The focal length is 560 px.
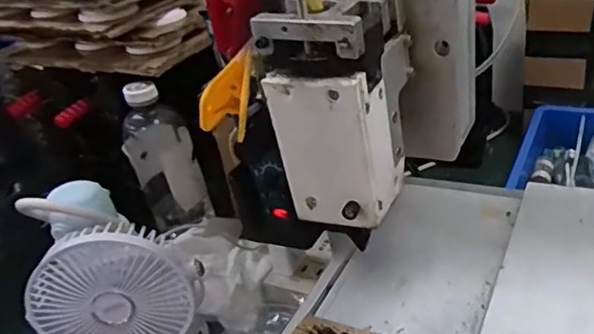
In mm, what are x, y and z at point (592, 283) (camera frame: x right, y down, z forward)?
(247, 96, 428)

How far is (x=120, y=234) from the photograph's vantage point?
59.3 centimetres

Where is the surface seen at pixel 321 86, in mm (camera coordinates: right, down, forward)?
(14, -41, 297)

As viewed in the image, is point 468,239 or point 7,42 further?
point 7,42

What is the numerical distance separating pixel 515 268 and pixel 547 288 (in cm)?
3.5

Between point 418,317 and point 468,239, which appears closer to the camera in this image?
point 418,317

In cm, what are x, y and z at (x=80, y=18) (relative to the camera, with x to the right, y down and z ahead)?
(-28.9, -20.1, 86.9)

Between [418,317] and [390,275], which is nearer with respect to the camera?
[418,317]

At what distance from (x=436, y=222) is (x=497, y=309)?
0.518 ft

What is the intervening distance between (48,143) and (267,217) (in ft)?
1.876

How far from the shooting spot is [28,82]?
3.162 feet

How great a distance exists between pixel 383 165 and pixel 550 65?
0.649 meters

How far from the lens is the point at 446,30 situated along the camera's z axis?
13.68 inches

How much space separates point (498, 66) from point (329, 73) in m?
0.807

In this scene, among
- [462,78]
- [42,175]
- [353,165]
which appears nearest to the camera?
[353,165]

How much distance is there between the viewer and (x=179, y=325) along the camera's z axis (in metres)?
0.616

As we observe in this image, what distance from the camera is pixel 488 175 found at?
891 millimetres

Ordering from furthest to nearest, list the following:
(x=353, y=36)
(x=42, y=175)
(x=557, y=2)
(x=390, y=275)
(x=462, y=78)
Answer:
(x=42, y=175), (x=557, y=2), (x=390, y=275), (x=462, y=78), (x=353, y=36)

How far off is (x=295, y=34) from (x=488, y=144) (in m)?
0.747

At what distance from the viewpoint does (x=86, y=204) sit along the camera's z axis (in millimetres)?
692

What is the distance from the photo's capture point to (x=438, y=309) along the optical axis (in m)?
0.472

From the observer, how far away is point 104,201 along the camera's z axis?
709 mm

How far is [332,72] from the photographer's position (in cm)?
29.7
